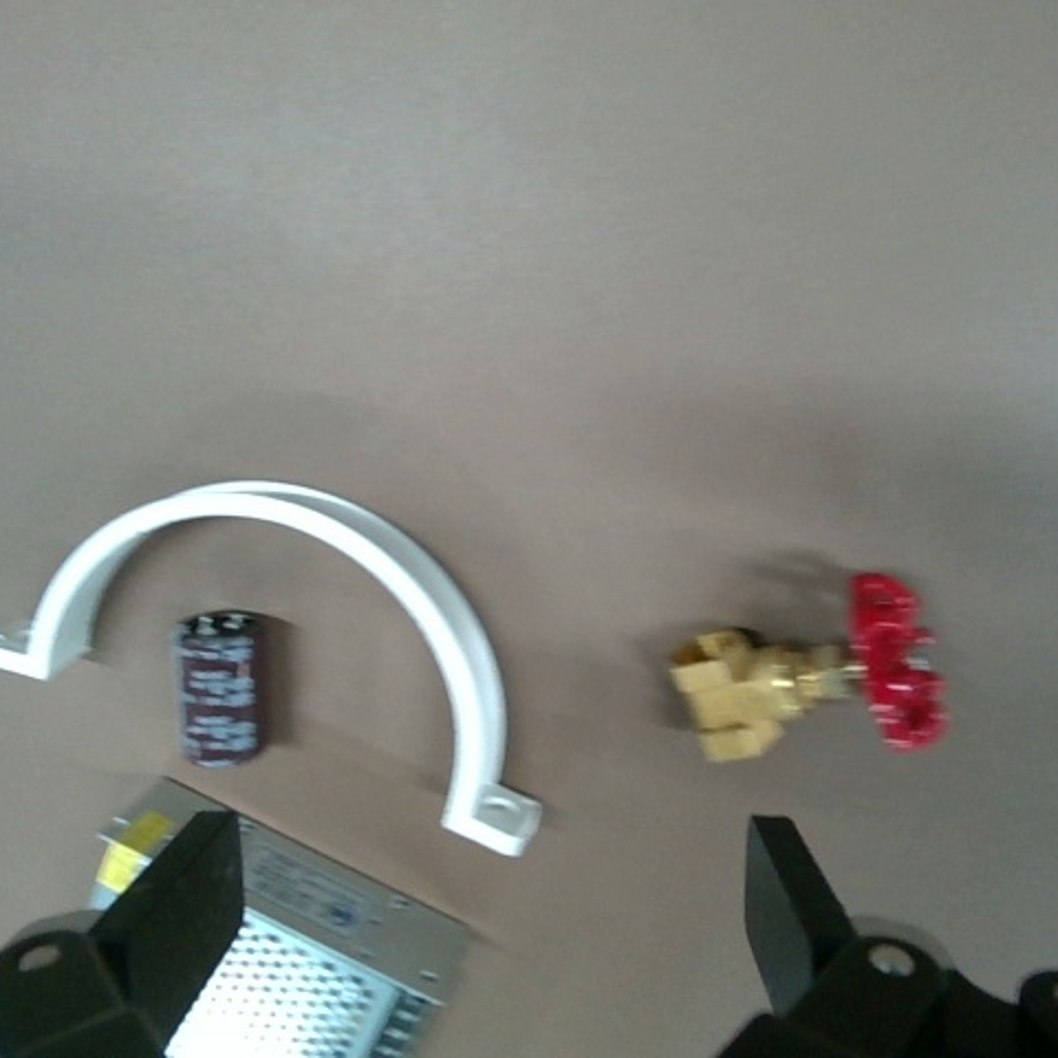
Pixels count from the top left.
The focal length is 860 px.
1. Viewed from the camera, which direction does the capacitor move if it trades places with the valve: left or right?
right
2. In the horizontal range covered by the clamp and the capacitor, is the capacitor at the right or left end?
left
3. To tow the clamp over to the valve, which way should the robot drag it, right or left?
right
